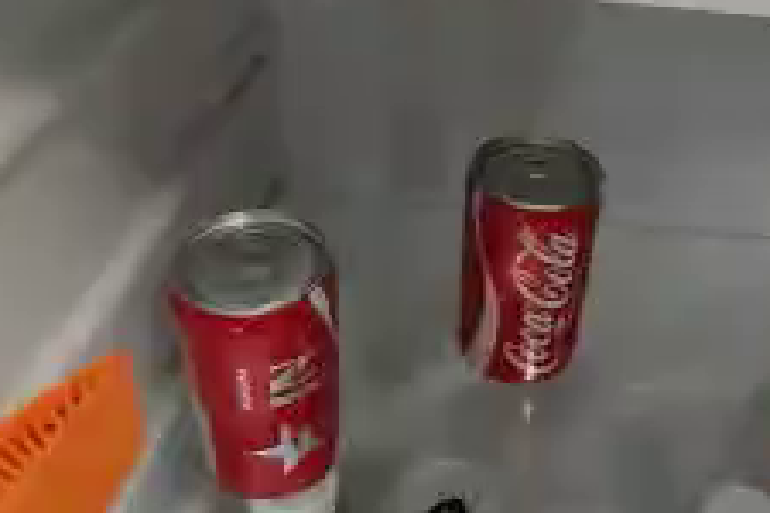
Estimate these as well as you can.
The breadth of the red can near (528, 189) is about 2.1 in.
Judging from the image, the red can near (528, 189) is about 4.4 in long.
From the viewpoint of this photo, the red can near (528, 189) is 13.0 in away.
